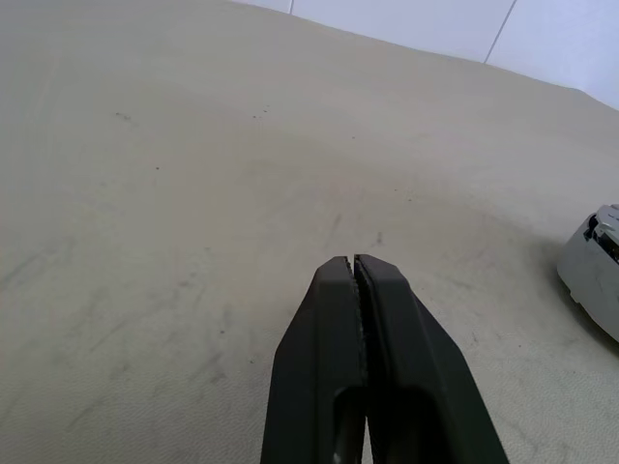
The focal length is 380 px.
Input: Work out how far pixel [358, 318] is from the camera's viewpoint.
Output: 0.070 meters
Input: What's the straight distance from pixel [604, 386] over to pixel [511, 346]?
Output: 0.037 meters
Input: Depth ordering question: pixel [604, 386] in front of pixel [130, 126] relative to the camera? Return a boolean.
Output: True
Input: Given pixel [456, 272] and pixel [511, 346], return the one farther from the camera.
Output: Pixel [456, 272]
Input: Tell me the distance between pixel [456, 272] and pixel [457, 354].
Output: 0.113 meters
